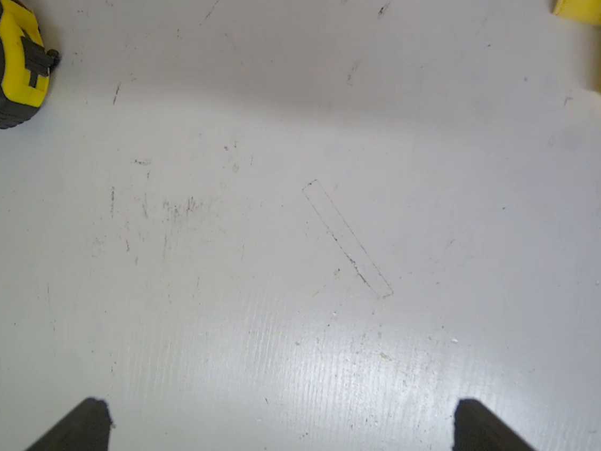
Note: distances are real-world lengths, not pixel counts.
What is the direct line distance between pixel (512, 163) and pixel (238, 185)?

around 0.179 m

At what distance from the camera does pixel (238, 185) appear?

around 0.240 m

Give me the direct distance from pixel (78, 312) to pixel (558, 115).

around 0.347 m

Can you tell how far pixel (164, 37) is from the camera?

around 0.228 m

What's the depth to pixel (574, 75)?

around 0.231 m

